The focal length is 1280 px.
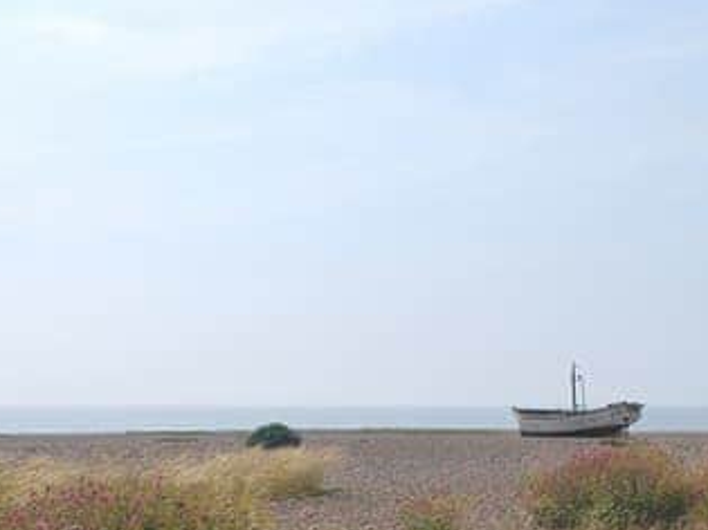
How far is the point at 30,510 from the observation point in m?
10.6

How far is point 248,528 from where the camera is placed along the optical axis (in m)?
10.7

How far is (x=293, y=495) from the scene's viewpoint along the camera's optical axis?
19.7m

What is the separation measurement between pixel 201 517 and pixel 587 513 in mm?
5841

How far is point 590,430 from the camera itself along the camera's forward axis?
158ft

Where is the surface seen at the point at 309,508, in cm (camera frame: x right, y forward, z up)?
(-63, 1781, -342)

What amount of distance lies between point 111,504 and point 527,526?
6.21 metres

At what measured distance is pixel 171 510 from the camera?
10.6 metres

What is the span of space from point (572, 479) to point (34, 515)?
7.89 m

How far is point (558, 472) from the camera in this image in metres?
16.7

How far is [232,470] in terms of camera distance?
66.4ft

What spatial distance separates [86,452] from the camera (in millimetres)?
31944

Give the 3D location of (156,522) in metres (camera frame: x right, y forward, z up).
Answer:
(-1.62, 10.42, -2.11)

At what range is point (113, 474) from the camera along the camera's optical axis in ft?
46.3

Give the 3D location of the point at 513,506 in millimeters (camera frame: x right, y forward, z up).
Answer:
(2247, 17811, -3407)
